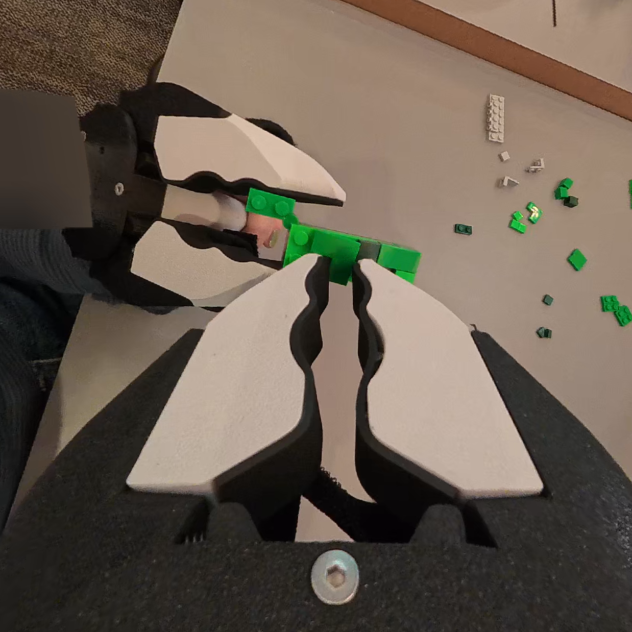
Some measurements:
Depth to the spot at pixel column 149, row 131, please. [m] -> The spot at pixel column 149, row 131 sits about 0.179 metres away.
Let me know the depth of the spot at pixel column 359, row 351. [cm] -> About 11.2 centimetres.
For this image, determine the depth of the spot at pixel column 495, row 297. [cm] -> It's 37.4 centimetres away.
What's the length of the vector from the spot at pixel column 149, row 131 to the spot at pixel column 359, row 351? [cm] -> Approximately 14.0 centimetres.
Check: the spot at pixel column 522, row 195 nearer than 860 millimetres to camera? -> Yes
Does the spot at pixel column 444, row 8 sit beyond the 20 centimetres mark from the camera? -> Yes
